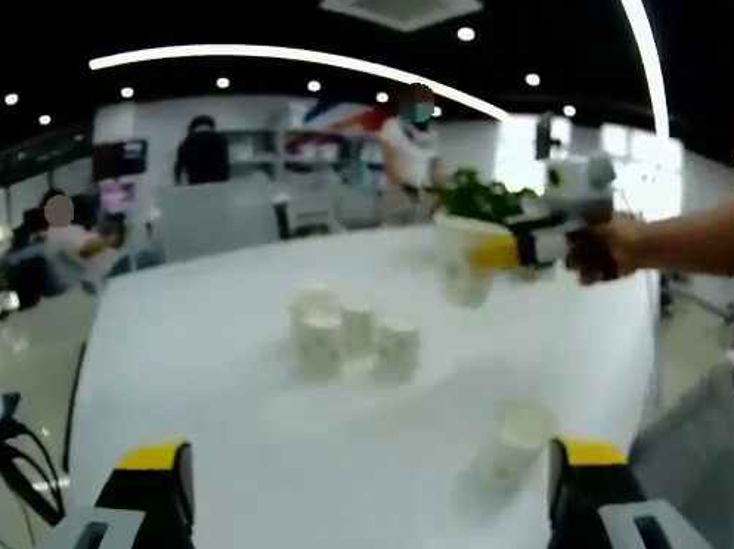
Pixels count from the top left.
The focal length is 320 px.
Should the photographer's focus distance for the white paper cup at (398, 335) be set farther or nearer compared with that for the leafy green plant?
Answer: nearer
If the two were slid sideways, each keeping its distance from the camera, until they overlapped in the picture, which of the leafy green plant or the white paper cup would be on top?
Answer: the white paper cup
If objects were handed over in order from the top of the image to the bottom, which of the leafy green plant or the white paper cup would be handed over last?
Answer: the white paper cup
